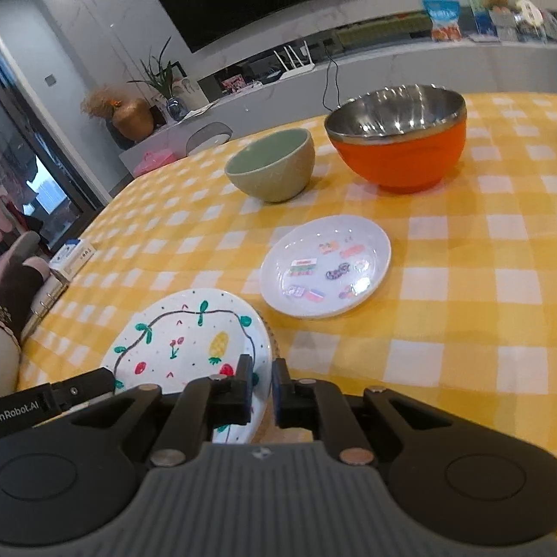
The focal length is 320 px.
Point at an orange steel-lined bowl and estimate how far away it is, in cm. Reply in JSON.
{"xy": [397, 142], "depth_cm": 19.3}
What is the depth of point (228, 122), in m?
1.739
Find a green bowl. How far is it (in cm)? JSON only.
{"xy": [273, 167], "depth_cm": 27.7}
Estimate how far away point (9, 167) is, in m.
2.057
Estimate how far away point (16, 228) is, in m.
1.380
